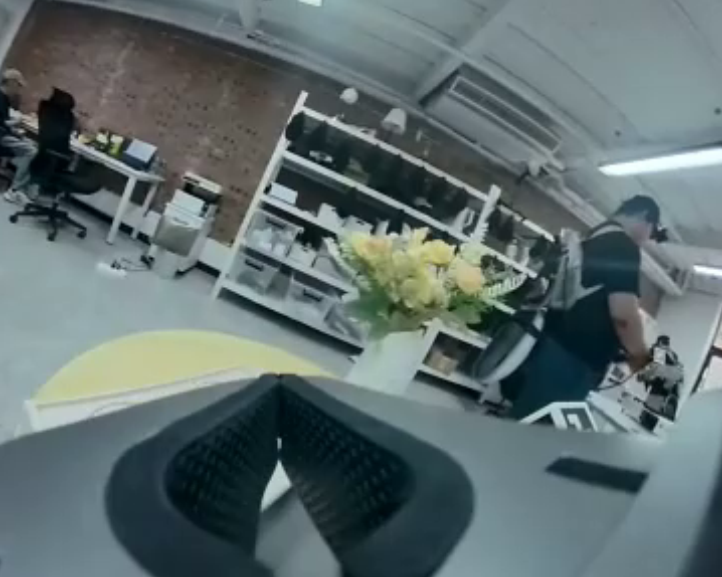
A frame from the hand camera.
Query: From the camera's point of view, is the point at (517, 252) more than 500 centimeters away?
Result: No
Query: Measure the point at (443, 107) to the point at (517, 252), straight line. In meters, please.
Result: 1.596 meters
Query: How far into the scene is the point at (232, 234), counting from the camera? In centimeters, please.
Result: 293.5 centimeters
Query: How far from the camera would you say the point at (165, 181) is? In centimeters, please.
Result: 263.4 centimeters
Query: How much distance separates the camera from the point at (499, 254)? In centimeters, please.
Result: 295.8 centimeters
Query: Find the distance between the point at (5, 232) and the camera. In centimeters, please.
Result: 117.4 centimeters
